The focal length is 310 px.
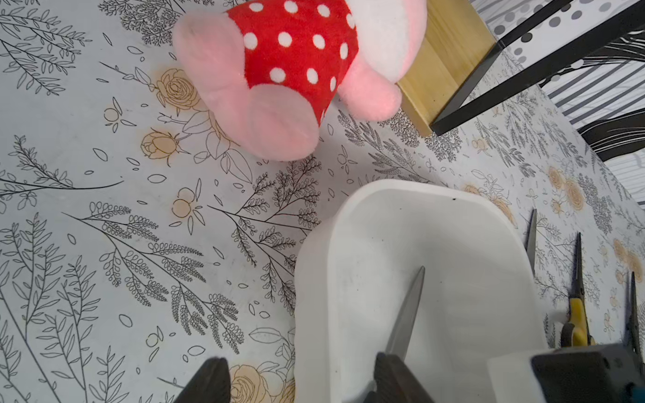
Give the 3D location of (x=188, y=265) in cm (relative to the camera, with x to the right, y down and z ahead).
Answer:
(-7.5, 3.3, 17.1)

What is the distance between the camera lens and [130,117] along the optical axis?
0.559 ft

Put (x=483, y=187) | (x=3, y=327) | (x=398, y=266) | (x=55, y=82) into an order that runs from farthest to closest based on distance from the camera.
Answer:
(x=483, y=187)
(x=398, y=266)
(x=55, y=82)
(x=3, y=327)

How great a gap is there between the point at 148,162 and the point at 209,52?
7.0 cm

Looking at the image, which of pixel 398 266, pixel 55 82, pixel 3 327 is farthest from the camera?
pixel 398 266

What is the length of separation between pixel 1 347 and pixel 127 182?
0.278ft

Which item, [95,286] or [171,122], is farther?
[171,122]

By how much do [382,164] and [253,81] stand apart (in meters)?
0.140

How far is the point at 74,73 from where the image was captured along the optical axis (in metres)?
0.160

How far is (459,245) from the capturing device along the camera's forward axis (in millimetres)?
240

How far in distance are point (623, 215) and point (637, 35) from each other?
0.237m

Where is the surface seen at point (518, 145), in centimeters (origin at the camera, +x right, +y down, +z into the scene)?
(22.9, -6.3, 38.8)

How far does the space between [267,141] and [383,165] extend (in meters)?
0.140

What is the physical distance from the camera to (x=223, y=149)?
7.68 inches

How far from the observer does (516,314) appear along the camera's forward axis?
22.1cm

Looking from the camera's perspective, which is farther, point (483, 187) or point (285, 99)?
point (483, 187)

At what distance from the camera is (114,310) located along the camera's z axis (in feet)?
0.488

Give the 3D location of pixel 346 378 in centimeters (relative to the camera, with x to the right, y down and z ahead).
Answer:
(1.4, 10.6, 20.6)

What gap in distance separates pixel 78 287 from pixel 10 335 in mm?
29

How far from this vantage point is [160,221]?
0.168 meters

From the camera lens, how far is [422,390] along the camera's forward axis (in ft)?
0.264

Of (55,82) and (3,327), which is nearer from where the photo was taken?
(3,327)

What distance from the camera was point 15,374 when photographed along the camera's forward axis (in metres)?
0.126
